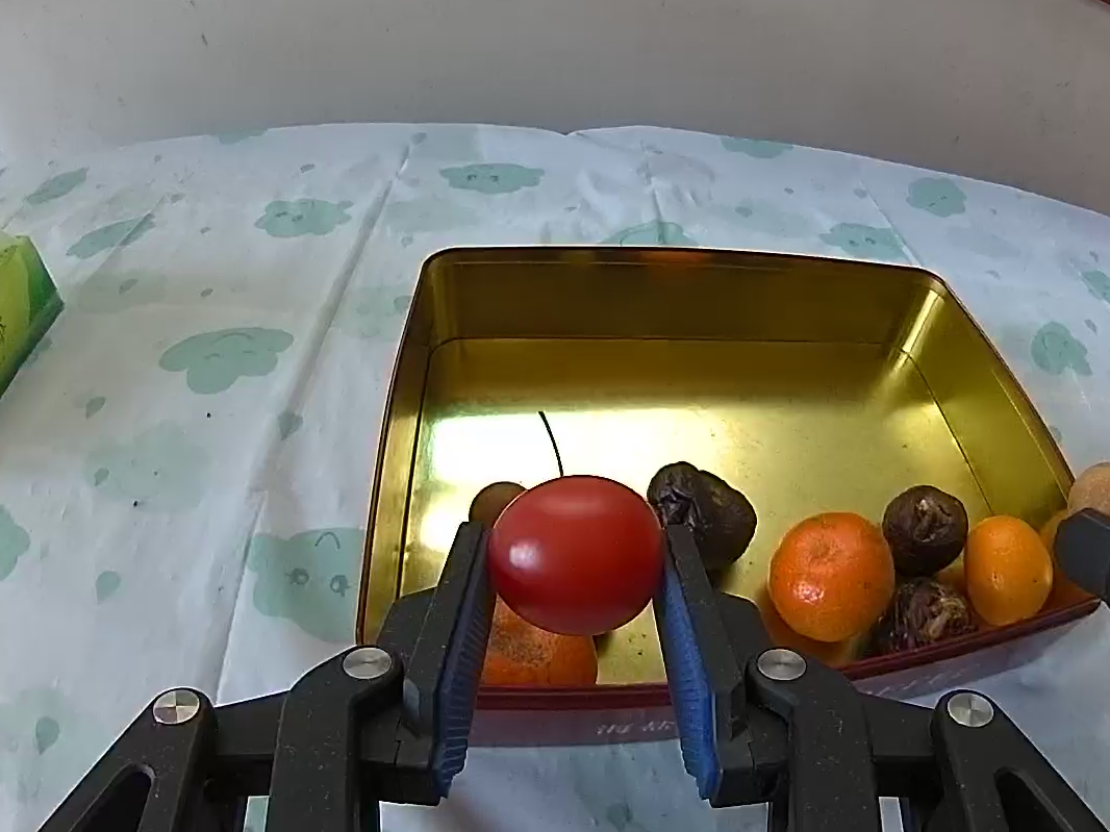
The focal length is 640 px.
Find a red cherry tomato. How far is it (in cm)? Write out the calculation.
Pixel: (576, 555)
Edges: (487, 556), (662, 556)
Span in the image = 662 - 487 = 175 px
True span: about 3.0 cm
Depth = focal length * true span / span in the image = 640 * 3.0 / 175 = 11.0 cm
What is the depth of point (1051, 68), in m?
0.494
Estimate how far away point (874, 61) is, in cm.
52.5
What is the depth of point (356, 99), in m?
0.569
